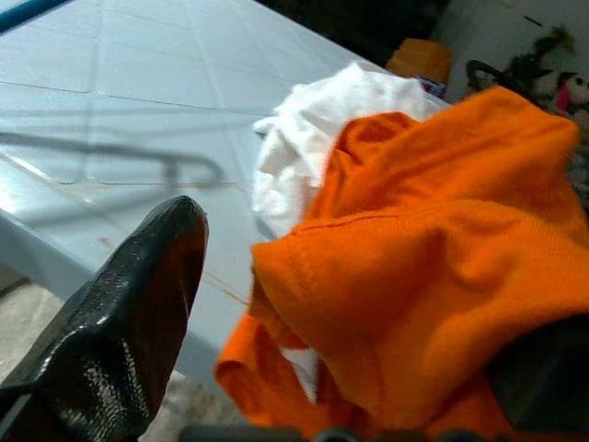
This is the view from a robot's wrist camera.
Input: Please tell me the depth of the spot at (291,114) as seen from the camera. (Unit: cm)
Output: 30.8 cm.
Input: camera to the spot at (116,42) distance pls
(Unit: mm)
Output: 354 mm.
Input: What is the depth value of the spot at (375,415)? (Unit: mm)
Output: 84 mm.
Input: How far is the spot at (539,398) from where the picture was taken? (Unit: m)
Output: 0.062 m.
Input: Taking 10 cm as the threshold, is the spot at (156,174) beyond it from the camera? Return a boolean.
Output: True
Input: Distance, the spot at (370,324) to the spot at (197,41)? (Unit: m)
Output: 0.456 m.
